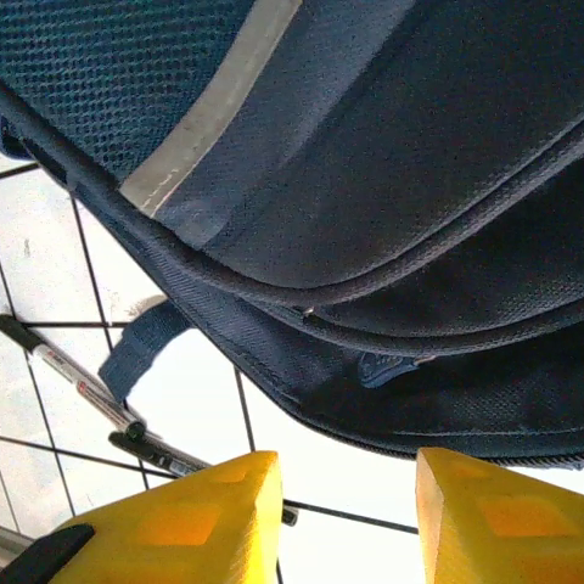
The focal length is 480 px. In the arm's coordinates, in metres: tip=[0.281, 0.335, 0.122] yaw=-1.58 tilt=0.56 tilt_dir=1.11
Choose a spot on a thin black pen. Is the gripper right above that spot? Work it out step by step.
Thin black pen: pixel (69, 371)
Going straight down, the gripper lands at: (426, 388)
Offset right in the image ≈ -0.262 m
Offset up in the image ≈ -0.062 m, after correcting for the viewing angle (in raw pixels, the point is above the landing spot)
Image right, in the arm's axes = (cos(yaw), sin(yaw)) = (cos(-1.58), sin(-1.58)) = (-0.009, -1.000)
Image up, in the arm's axes = (-sin(yaw), cos(yaw)) = (1.000, -0.009)
Move = offset right × image right + offset up × image up = -0.262 × (-0.009, -1.000) + (-0.062) × (1.000, -0.009) = (-0.060, 0.263) m
Target = tip + move = (0.281, 0.335) + (-0.060, 0.263) = (0.221, 0.598) m
Distance to move = √((-0.060)² + 0.263²) = 0.270 m
Lined up (within 0.02 m)? 0.270 ≥ 0.02, so no
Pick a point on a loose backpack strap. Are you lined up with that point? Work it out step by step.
Loose backpack strap: pixel (142, 353)
Going straight down, the gripper lands at: (426, 388)
Offset right in the image ≈ -0.189 m
Offset up in the image ≈ -0.038 m, after correcting for the viewing angle (in raw pixels, the point is above the landing spot)
Image right, in the arm's axes = (cos(yaw), sin(yaw)) = (cos(-1.58), sin(-1.58)) = (-0.009, -1.000)
Image up, in the arm's axes = (-sin(yaw), cos(yaw)) = (1.000, -0.009)
Move = offset right × image right + offset up × image up = -0.189 × (-0.009, -1.000) + (-0.038) × (1.000, -0.009) = (-0.036, 0.189) m
Target = tip + move = (0.281, 0.335) + (-0.036, 0.189) = (0.245, 0.524) m
Distance to move = √((-0.036)² + 0.189²) = 0.192 m
Lined up (within 0.02 m)? 0.192 ≥ 0.02, so no
